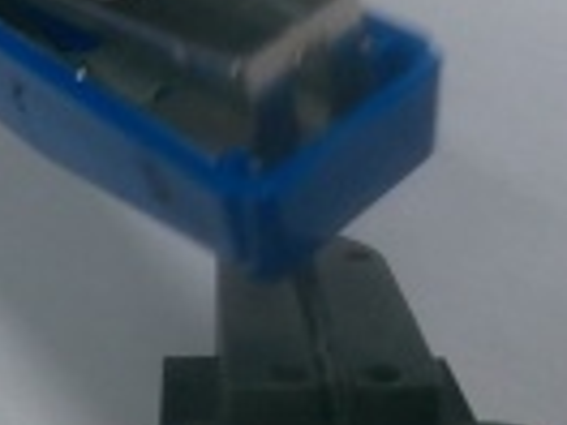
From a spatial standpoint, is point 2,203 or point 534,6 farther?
point 534,6

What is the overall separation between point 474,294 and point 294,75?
7.1 cm

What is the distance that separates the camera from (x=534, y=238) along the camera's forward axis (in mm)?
147

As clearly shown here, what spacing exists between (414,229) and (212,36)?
0.237 feet

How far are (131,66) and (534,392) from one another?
0.256ft

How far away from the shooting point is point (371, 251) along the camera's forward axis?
0.333 feet

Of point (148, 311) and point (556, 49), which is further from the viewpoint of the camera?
point (556, 49)

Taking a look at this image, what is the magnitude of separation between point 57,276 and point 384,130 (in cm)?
6.8

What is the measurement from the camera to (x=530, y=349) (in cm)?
13.6

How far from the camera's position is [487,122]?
158 mm

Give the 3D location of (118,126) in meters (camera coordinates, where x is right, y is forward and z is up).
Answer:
(-0.015, 0.083, 0.008)

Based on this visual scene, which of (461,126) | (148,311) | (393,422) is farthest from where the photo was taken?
(461,126)

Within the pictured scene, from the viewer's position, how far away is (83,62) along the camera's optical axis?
8.9cm

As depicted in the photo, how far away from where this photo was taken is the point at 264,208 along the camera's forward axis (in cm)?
7.6

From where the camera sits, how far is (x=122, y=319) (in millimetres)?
132

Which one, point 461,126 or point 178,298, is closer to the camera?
point 178,298

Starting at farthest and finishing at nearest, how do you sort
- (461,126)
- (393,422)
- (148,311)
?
(461,126), (148,311), (393,422)

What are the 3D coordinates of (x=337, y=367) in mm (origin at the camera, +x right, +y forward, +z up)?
(4, 80, -13)

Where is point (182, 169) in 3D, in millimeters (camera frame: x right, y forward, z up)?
(-9, 79, 4)

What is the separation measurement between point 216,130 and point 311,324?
0.067 feet

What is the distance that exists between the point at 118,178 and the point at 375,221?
0.066 meters

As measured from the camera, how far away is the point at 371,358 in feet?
0.268

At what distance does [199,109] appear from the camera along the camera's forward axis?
8.2cm
